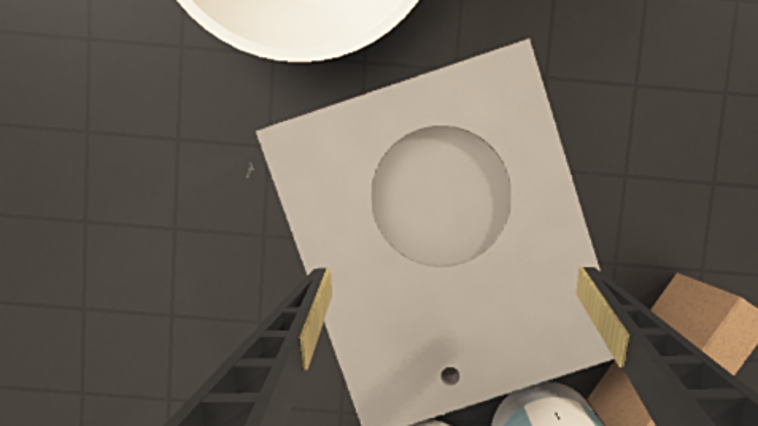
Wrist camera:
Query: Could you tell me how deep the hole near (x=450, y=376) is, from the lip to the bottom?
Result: 0.9 centimeters
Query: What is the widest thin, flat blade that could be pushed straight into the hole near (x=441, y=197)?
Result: 4.8 centimeters
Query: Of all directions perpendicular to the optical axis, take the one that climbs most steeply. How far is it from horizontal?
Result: 7 deg
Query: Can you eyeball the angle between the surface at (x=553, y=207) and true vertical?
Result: 90 deg
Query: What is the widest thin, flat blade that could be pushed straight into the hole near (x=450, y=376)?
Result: 0.7 centimeters
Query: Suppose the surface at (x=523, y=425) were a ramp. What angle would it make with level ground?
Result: 90 deg
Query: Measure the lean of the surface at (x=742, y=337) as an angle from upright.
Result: 90 deg
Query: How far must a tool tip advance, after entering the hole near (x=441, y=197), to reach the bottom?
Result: 0.4 centimeters
